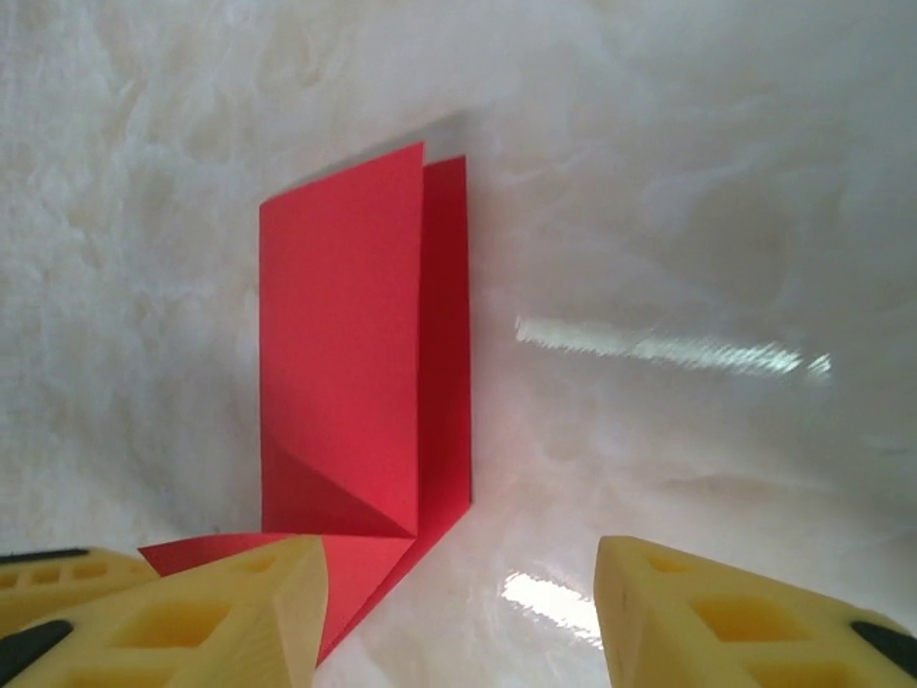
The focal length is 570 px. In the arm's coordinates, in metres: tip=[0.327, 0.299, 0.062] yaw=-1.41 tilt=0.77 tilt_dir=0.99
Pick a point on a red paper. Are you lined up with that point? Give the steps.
Red paper: pixel (364, 247)
Going straight down, the gripper lands at: (585, 503)
Error right in the image ≈ -0.067 m
Error up in the image ≈ 0.070 m
Image right, in the arm's axes = (cos(yaw), sin(yaw)) = (cos(-1.41), sin(-1.41)) = (0.160, -0.987)
Image up, in the arm's axes = (-sin(yaw), cos(yaw)) = (0.987, 0.160)
Move = error right × image right + error up × image up = -0.067 × (0.160, -0.987) + 0.070 × (0.987, 0.160) = (0.058, 0.077) m
Goal = tip + move = (0.327, 0.299) + (0.058, 0.077) = (0.385, 0.376) m
Length of the move = √(0.058² + 0.077²) = 0.096 m
Lined up (within 0.02 m)? 0.096 ≥ 0.02, so no
